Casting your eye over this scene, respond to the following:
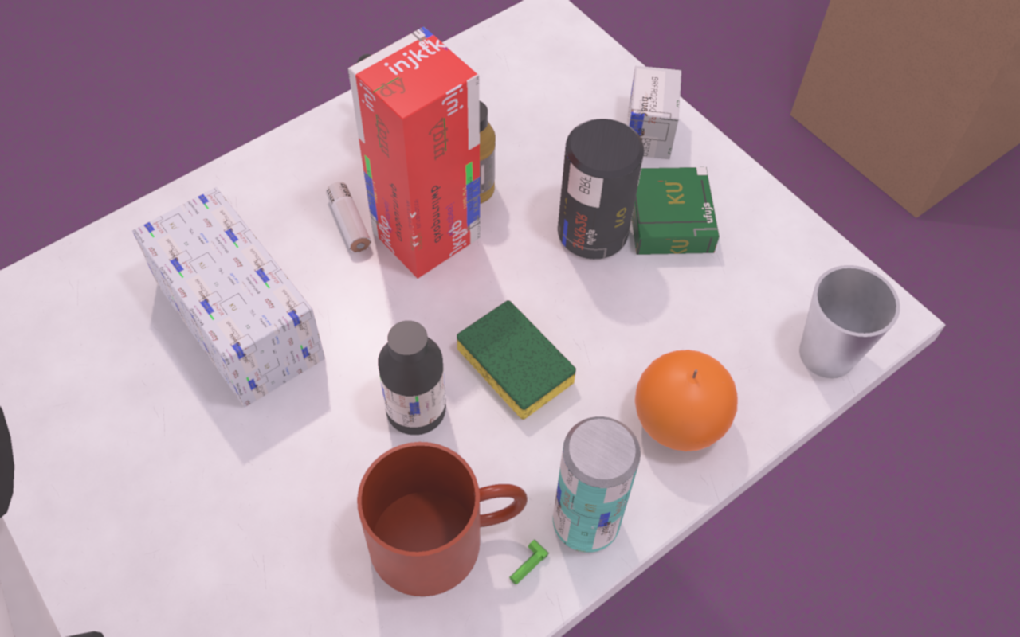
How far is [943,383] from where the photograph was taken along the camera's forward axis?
1949mm

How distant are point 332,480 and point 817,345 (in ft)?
1.34

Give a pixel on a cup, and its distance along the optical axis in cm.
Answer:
(851, 310), 88.8 cm

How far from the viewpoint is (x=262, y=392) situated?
2.852 ft

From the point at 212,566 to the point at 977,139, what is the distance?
1.76m

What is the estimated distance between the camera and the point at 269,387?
870 mm

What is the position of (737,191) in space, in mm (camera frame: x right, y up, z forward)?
(218, 122, 1004)

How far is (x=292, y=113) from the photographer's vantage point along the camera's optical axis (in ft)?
7.47

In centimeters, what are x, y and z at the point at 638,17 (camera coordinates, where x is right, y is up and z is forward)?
(30.3, 70.8, 246.3)

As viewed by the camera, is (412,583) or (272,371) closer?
(412,583)

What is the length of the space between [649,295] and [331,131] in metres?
0.36

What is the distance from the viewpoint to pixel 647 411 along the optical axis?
81.7cm

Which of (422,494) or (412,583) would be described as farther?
(422,494)

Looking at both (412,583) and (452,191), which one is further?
(452,191)

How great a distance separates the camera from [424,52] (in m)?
0.80

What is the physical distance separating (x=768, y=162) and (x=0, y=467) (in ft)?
6.32

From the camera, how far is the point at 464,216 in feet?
3.02

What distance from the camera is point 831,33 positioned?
6.810 ft
